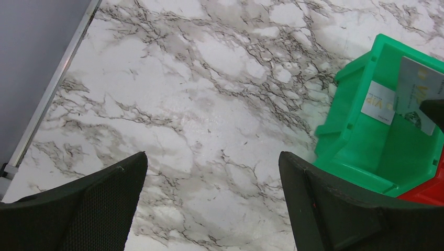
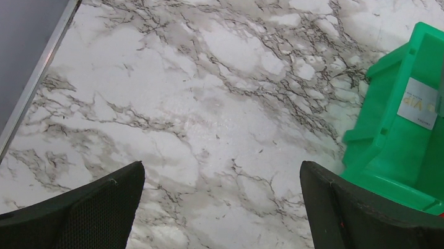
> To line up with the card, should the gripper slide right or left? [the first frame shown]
right
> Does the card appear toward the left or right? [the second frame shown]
right
